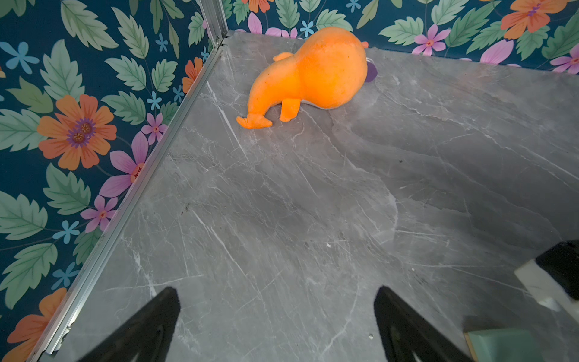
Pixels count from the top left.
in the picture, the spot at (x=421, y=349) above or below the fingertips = below
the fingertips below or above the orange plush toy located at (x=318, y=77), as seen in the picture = below
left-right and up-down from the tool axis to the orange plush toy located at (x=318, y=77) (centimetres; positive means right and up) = 6, 8
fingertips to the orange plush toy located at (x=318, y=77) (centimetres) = 30
